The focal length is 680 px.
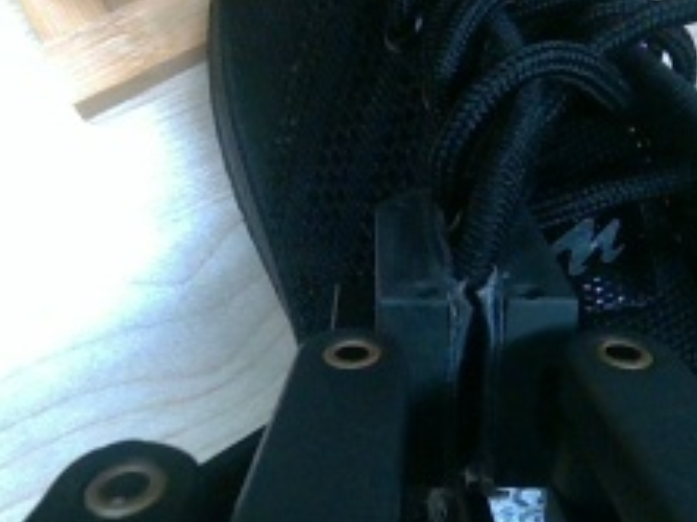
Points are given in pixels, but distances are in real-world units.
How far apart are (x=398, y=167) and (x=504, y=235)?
0.113ft

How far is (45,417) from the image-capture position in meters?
0.176

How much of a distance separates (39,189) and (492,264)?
0.145 meters

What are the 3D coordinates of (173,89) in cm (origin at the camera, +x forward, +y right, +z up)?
(19.6, -5.0, 5.0)

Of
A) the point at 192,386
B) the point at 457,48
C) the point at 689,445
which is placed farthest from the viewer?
the point at 192,386

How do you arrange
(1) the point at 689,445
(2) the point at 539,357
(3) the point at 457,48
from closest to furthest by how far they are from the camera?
(1) the point at 689,445 → (2) the point at 539,357 → (3) the point at 457,48

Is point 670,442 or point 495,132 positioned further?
point 495,132

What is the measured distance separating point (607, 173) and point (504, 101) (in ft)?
0.096

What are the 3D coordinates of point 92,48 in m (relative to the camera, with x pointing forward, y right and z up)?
(0.186, -0.070, 0.058)

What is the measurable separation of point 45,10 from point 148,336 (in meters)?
0.094

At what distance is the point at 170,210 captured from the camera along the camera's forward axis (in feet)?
0.619

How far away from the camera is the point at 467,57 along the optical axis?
103mm

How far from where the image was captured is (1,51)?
0.193m

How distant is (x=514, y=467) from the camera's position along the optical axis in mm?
85

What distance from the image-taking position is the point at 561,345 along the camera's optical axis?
0.081m

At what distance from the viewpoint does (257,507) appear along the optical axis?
0.056 meters

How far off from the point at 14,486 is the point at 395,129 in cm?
13.0

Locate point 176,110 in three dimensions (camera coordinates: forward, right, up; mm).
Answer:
(194, -49, 43)

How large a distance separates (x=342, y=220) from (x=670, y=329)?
61 millimetres

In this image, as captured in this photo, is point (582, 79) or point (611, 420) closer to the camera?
point (611, 420)

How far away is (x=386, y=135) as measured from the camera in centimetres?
12.2

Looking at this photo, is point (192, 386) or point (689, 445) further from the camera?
point (192, 386)

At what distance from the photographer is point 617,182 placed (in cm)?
10.9
